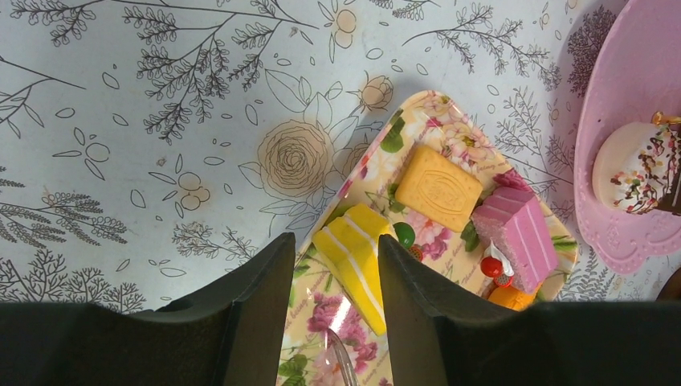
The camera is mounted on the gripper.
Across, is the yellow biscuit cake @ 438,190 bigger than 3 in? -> nope
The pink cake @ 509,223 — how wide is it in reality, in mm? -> 35 mm
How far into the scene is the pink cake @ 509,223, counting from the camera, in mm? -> 206 mm
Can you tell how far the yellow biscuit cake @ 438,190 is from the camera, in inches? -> 7.9 in
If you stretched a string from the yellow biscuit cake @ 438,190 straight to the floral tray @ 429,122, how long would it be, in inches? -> 1.6 in
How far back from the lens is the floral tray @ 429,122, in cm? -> 19.7 cm
